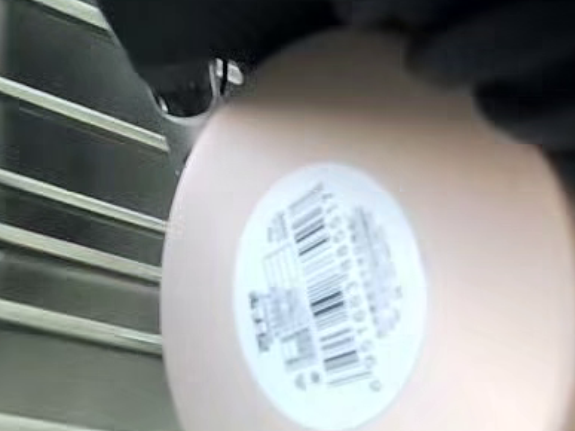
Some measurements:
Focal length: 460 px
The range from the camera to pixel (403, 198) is 6.8 cm.
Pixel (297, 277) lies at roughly 7.9 cm from the camera.
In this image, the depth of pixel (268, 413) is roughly 8.0 cm.
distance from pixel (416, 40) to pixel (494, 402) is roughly 4.9 cm
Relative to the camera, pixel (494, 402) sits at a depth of 5.5 cm.
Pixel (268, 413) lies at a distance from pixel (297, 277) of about 2.5 cm.
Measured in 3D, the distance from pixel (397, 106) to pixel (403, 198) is 1.4 cm.
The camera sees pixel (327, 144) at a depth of 7.9 cm.
